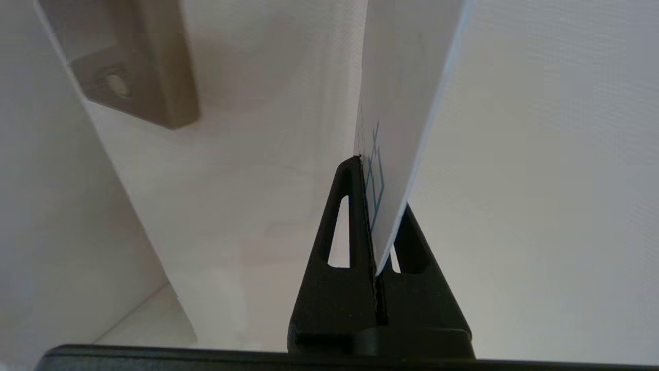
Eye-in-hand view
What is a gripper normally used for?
It is used for grasping and holding objects so they can be moved.
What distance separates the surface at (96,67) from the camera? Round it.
8 inches
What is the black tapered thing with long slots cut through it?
It is the gripper belonging to the robot or hand-held tool.
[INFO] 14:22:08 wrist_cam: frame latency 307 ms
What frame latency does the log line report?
307 ms
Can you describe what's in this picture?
A black gripper is seen close up with a thin white sheet or card with blue marks between its fingers, in front of pale surfaces and a blurry brownish-grey object.
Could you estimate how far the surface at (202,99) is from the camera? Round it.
8 inches
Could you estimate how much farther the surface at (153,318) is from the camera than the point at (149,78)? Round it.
29 inches
